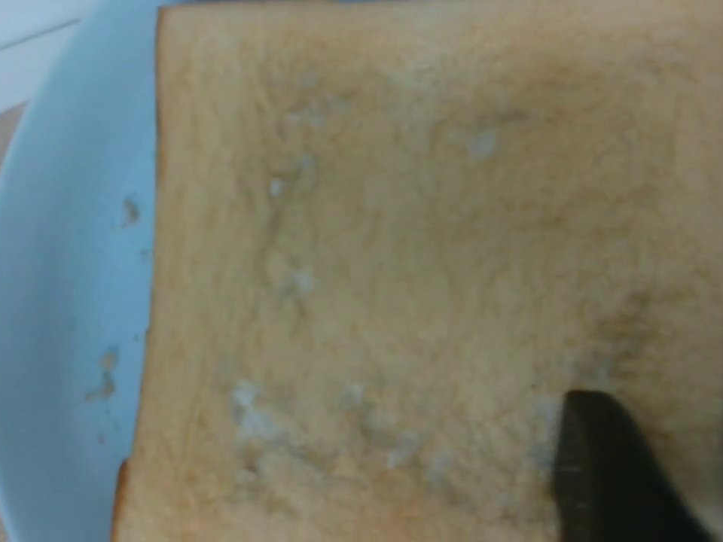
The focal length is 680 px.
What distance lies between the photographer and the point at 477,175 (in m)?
0.120

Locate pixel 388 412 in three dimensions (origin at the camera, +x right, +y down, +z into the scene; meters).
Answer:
(0.005, 0.024, 0.117)

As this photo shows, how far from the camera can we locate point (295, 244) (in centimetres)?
12.4

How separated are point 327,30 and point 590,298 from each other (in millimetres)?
70

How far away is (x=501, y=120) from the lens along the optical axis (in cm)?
12.0

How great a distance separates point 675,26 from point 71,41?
4.66 inches

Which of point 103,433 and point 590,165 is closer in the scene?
point 590,165

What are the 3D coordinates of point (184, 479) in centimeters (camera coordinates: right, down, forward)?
(-3.1, 3.7, 12.2)

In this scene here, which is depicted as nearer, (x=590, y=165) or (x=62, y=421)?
(x=590, y=165)

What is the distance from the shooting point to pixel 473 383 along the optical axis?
0.374 feet

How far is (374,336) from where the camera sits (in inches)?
4.70

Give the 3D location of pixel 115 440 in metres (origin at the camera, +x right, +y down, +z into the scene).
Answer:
(-0.050, 0.035, 0.144)

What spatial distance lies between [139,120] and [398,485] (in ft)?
0.314

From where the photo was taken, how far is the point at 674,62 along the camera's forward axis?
0.379 ft

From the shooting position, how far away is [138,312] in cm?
15.1

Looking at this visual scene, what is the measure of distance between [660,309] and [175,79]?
0.327 ft

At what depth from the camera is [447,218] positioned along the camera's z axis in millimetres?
120

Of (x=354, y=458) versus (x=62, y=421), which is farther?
(x=62, y=421)

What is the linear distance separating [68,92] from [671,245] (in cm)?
12.3

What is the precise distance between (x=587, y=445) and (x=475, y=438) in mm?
21

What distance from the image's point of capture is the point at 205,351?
124mm
